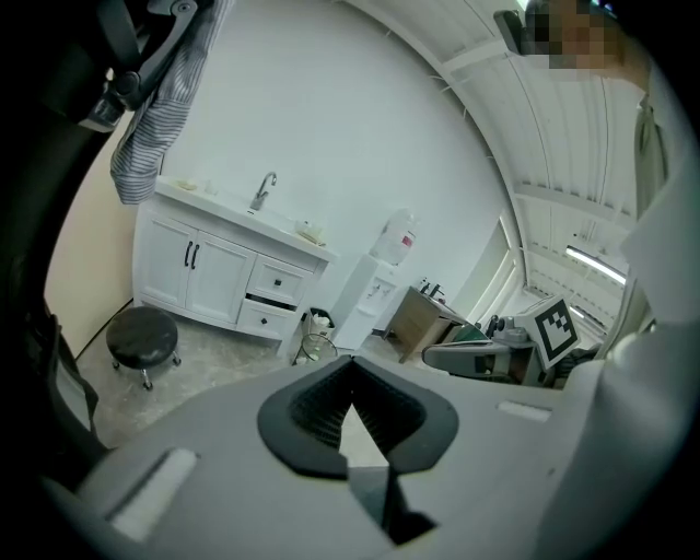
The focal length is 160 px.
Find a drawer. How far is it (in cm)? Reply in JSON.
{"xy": [276, 280], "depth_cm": 78.4}
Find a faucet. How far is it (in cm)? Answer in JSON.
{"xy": [260, 195], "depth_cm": 88.5}
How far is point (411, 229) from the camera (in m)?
1.22
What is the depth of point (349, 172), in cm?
109.7
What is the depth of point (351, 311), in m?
1.29
